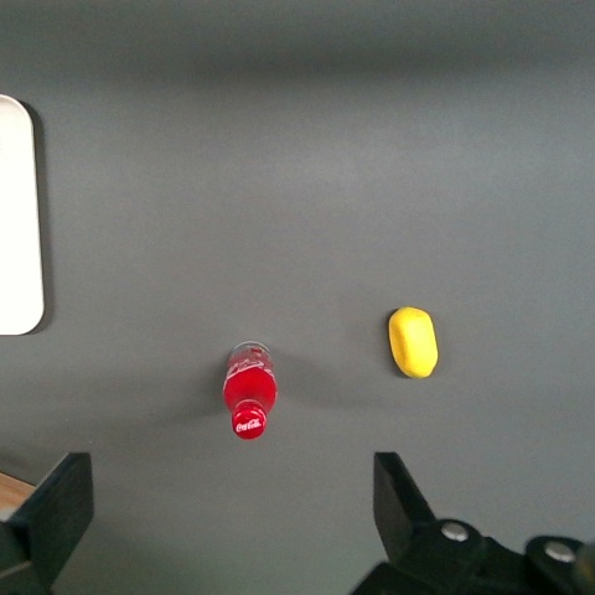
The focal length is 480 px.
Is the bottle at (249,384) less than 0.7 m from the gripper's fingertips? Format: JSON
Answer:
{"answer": true}
